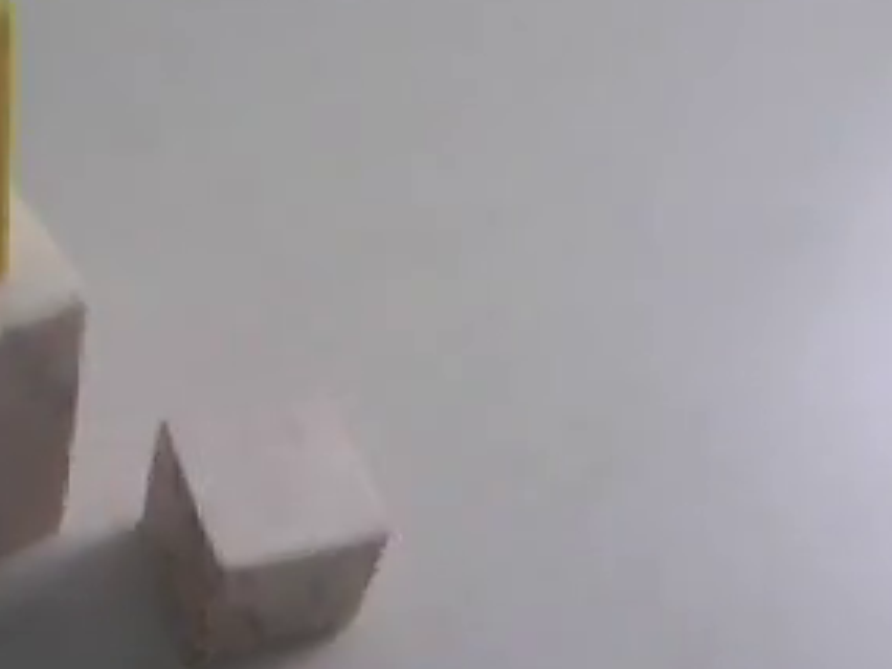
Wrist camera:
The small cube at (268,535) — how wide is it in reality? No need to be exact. 2 in
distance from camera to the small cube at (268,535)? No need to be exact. 13 in
